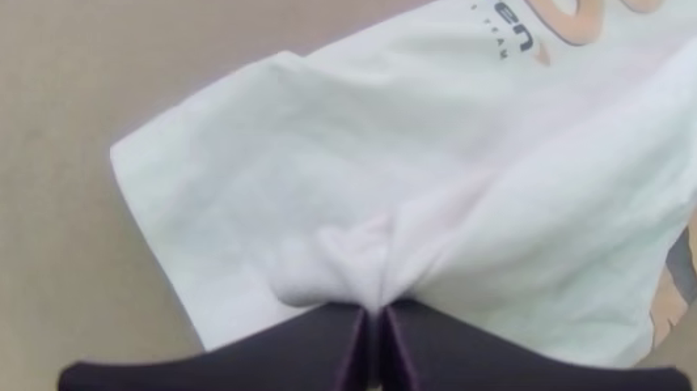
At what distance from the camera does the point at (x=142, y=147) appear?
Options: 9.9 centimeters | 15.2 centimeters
15.2 centimeters
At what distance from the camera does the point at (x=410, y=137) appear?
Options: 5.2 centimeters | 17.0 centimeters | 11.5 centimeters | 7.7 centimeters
17.0 centimeters
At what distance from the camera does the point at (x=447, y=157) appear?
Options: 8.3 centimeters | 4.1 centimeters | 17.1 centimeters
17.1 centimeters
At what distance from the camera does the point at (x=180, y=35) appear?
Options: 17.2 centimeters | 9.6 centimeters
17.2 centimeters
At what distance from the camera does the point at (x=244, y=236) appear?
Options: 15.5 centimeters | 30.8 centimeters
15.5 centimeters
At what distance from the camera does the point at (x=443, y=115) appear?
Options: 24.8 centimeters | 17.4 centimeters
17.4 centimeters
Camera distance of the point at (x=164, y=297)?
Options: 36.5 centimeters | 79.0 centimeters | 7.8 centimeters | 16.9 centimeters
16.9 centimeters
